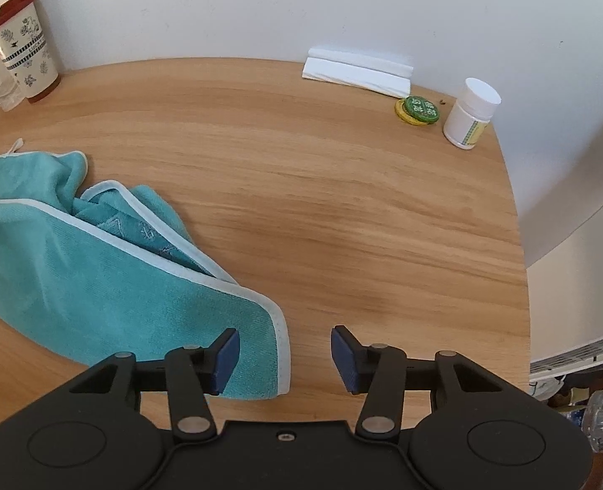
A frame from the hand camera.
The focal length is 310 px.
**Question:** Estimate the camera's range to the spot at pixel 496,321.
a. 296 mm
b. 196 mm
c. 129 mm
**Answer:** b

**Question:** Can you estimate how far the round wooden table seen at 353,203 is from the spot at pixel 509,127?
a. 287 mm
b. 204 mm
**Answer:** a

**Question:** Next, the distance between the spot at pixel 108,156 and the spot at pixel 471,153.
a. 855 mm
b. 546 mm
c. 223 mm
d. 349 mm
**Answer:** d

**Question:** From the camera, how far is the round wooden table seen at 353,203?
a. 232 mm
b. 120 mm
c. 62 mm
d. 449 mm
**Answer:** a

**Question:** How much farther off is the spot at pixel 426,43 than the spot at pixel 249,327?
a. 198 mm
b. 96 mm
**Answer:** b

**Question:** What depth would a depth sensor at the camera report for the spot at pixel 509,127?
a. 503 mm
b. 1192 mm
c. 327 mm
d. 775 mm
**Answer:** c

